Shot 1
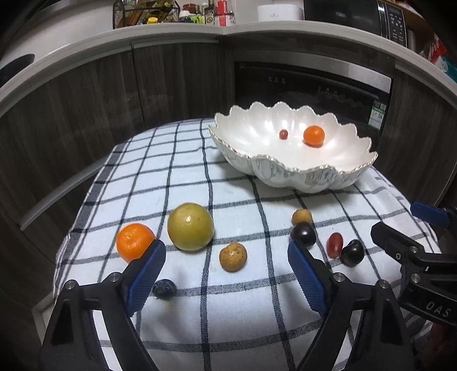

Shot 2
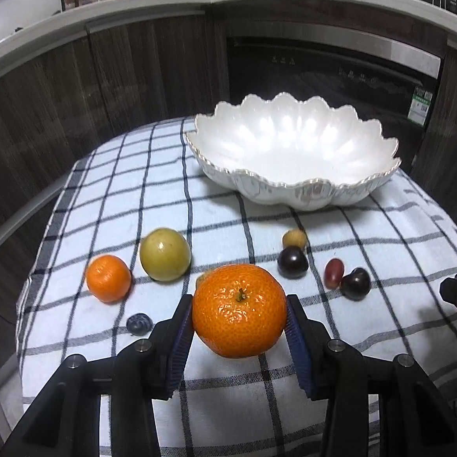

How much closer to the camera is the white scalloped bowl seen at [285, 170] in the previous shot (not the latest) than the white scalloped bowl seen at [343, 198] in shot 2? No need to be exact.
5 cm.
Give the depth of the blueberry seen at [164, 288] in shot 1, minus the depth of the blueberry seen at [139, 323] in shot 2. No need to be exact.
-5 cm.
